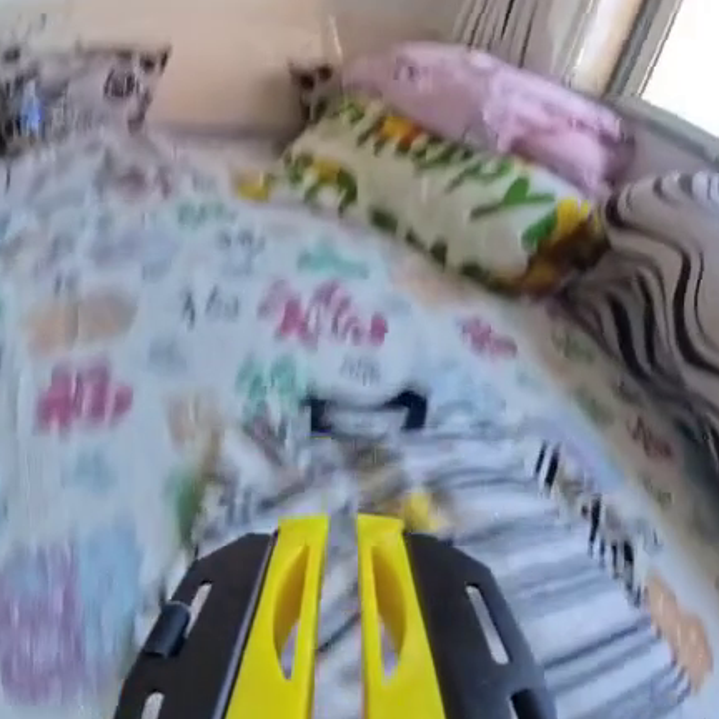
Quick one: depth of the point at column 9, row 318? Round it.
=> It's about 69 centimetres away.
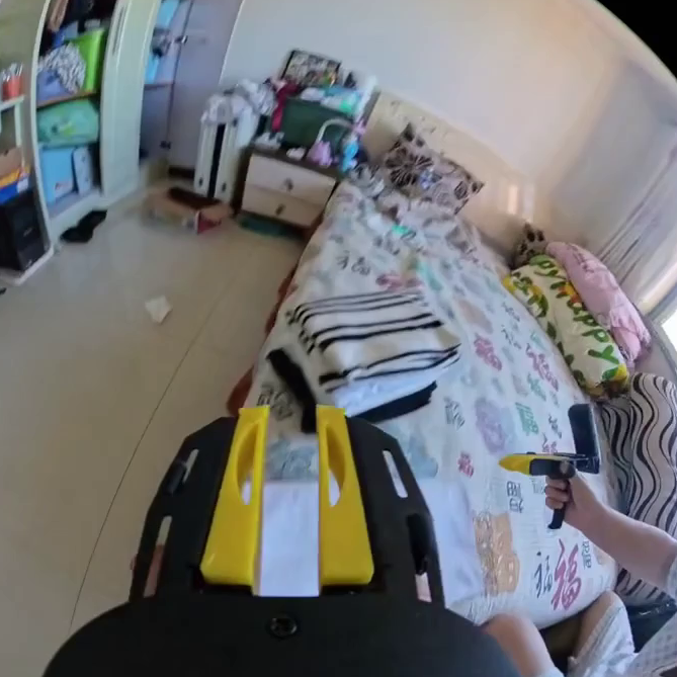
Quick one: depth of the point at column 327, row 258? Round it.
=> It's about 84 centimetres away.
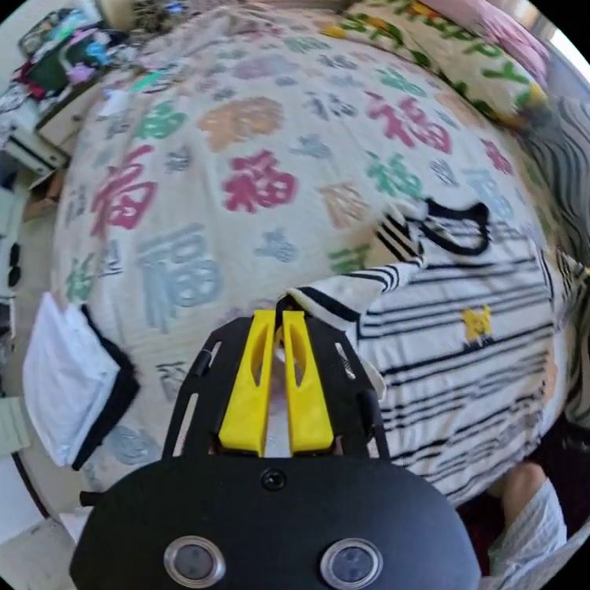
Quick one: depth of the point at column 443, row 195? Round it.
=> It's about 40 centimetres away.
